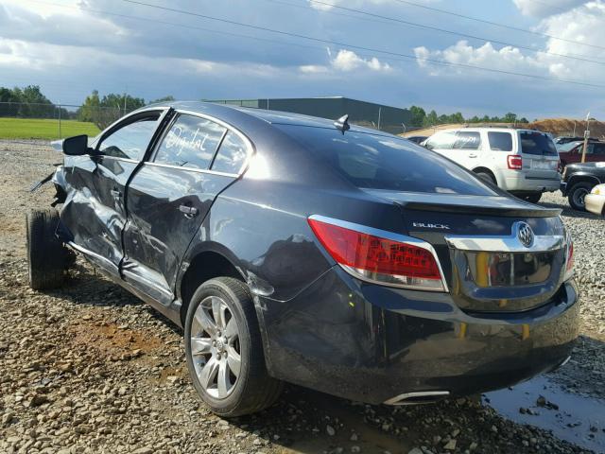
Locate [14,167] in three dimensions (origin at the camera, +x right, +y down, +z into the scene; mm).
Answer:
(-7809, -1603, 14898)

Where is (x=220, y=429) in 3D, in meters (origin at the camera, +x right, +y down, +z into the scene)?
(-0.41, 1.03, 2.78)

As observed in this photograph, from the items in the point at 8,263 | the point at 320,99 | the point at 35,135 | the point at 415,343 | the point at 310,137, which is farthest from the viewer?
the point at 320,99

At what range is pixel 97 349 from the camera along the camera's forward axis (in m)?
3.62

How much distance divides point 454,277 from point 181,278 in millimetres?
1558

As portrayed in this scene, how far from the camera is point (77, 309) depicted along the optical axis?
430 cm

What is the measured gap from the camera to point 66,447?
2.58 metres

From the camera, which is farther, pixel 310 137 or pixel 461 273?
pixel 310 137

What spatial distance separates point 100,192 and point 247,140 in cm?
163

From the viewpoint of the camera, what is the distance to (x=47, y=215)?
4.60 m

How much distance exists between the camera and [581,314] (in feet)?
16.6

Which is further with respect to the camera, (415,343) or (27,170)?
(27,170)

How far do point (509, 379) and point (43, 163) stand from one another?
17.4 meters

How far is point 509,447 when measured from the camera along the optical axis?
284 centimetres

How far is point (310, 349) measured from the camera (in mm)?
2385

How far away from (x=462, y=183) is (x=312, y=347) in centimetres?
148

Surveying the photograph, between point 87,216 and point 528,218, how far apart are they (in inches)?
127

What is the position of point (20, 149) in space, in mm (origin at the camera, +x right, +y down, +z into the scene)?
(-11690, -3192, 22750)

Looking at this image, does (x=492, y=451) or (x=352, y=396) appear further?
(x=492, y=451)

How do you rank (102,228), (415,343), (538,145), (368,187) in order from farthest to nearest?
1. (538,145)
2. (102,228)
3. (368,187)
4. (415,343)

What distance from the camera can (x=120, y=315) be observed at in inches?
167

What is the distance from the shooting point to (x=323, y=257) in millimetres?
2348

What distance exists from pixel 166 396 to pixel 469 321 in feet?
5.74
